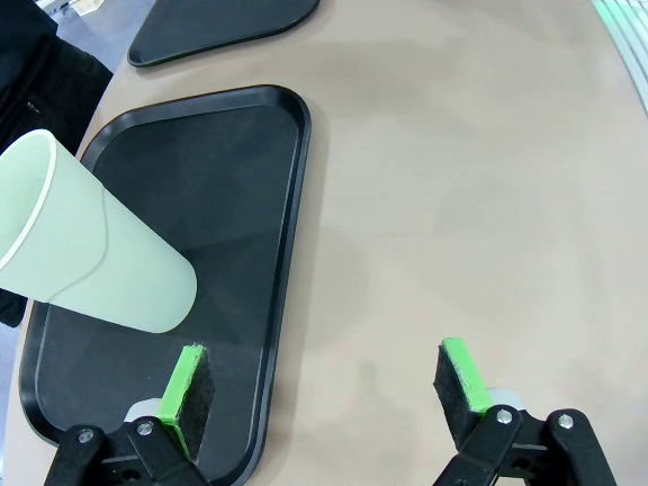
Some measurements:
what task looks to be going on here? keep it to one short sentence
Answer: The gripper seems to be handling a cup at a tray on a table.
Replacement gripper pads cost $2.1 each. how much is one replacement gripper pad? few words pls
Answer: $2.1 each
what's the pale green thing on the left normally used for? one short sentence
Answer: It's normally used for holding drinks.
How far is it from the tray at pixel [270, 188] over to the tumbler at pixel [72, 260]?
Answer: That's roughly 0.169 m.
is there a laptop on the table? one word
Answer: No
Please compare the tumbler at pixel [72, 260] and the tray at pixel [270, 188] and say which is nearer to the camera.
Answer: The tumbler, I think.
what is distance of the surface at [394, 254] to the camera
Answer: It's about 0.271 m away.
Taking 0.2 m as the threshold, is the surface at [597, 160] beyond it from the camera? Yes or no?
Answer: Yes
